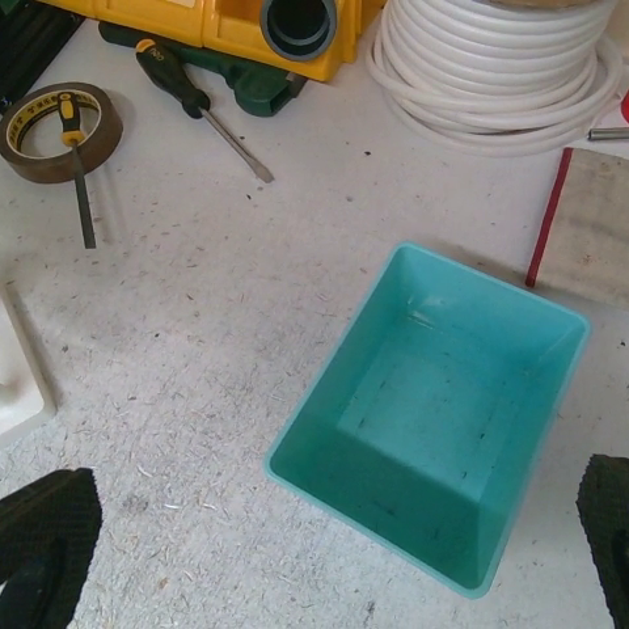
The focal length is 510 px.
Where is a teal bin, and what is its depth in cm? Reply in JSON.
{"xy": [416, 433], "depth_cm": 30.1}
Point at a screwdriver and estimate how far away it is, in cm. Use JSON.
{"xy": [163, 66], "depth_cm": 43.2}
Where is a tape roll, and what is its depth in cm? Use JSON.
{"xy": [55, 169], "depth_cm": 40.0}
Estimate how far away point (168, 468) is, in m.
0.302
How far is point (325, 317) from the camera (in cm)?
34.2
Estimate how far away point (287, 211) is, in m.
0.384
